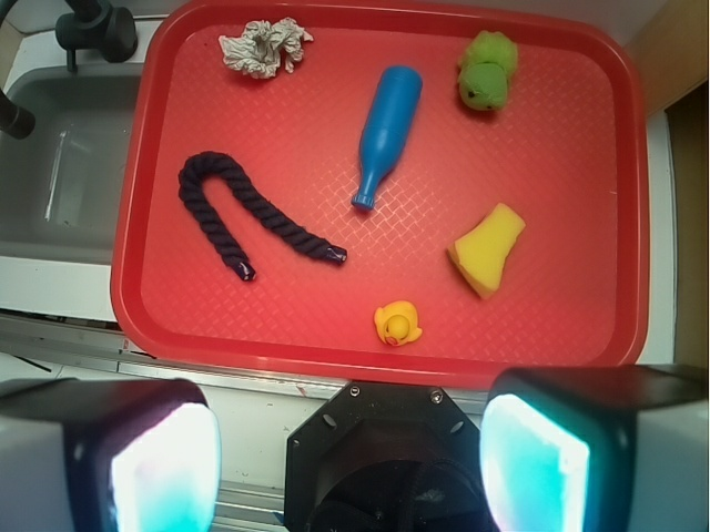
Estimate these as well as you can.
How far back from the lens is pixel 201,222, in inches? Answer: ~11.3 inches
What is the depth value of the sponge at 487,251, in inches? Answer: ~10.3 inches
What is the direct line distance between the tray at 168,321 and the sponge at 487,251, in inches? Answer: ~9.8 inches
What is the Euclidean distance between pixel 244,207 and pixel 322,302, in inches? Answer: ~3.8 inches
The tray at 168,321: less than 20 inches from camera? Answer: yes
